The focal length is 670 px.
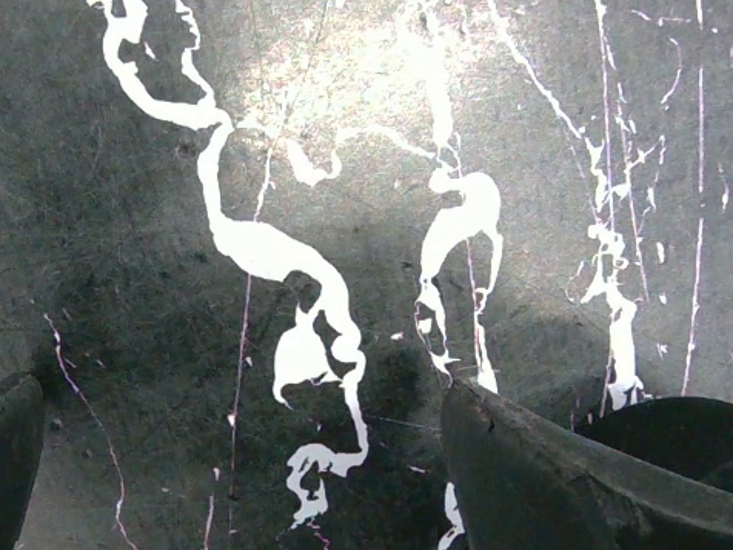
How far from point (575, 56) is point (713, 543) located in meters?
0.113

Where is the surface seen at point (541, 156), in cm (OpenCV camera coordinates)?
(3.8, -2.6, 16.0)

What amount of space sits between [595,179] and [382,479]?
8.8cm

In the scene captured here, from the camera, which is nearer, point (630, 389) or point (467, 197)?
point (467, 197)

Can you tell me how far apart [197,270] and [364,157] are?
4.4cm

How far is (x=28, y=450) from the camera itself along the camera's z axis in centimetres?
12.5

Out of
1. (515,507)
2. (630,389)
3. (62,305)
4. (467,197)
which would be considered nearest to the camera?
(515,507)

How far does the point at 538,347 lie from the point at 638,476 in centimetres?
7.5

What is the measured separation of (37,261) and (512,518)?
0.106 metres

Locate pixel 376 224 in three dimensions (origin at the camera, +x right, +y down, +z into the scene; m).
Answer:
(0.002, -0.011, 0.153)

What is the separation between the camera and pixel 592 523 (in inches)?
3.64

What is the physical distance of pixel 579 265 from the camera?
0.555ft

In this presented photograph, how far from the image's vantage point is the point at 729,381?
0.622 ft

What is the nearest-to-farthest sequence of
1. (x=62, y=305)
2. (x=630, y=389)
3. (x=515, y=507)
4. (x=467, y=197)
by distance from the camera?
(x=515, y=507) → (x=62, y=305) → (x=467, y=197) → (x=630, y=389)

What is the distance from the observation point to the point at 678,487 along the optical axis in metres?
0.094

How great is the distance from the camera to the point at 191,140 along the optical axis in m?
0.137

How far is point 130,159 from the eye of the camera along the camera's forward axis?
134mm

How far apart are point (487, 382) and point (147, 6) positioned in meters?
0.116

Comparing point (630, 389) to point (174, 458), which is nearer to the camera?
point (174, 458)

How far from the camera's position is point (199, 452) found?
15.4 cm

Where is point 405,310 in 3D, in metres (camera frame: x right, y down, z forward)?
(0.009, 0.008, 0.160)

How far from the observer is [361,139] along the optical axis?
0.483 ft

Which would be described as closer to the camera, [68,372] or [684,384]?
[68,372]
